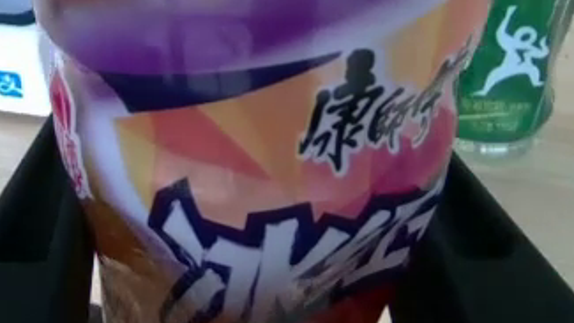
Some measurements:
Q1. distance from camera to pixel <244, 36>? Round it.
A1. approx. 0.06 m

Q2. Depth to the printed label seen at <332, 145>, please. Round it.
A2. approx. 0.07 m

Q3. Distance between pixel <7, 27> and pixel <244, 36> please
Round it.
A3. approx. 0.29 m

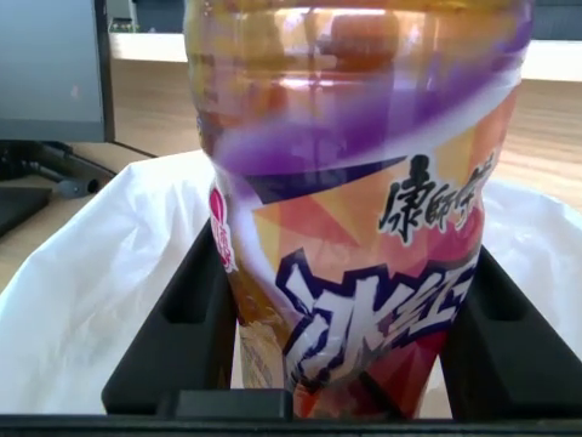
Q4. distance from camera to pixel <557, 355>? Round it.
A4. approx. 0.07 m

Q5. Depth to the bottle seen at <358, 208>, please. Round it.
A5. approx. 0.06 m

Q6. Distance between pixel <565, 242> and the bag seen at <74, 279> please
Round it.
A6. approx. 0.17 m

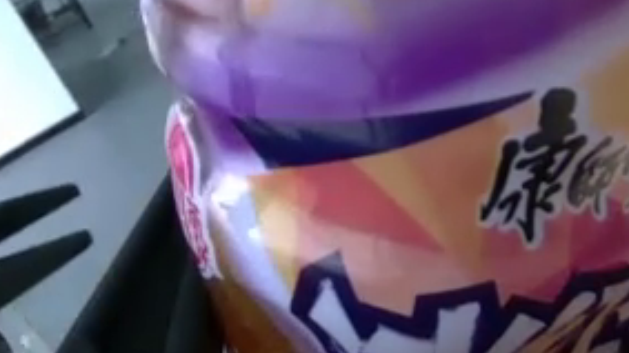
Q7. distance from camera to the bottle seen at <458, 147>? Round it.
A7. approx. 0.07 m

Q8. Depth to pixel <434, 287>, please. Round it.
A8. approx. 0.07 m

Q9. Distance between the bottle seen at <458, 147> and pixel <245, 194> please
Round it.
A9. approx. 0.02 m

